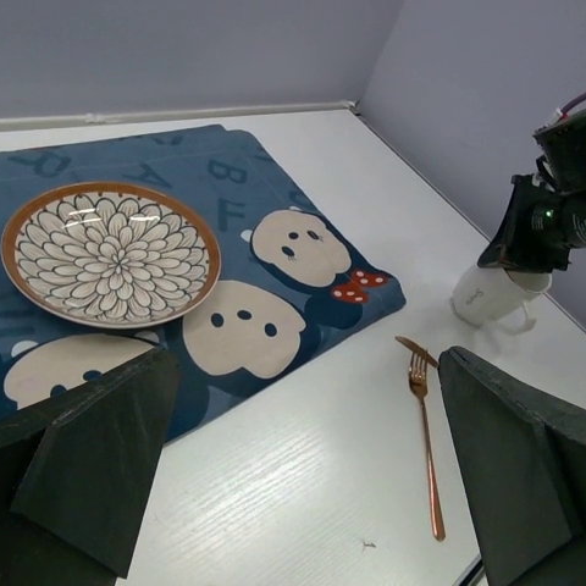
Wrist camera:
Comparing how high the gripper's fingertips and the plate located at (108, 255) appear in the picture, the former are lower.
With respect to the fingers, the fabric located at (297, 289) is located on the left.
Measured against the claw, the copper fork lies right.
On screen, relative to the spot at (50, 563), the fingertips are higher.
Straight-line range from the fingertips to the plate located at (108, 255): 43cm.
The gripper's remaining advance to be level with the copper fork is 21cm.
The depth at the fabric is 58cm.
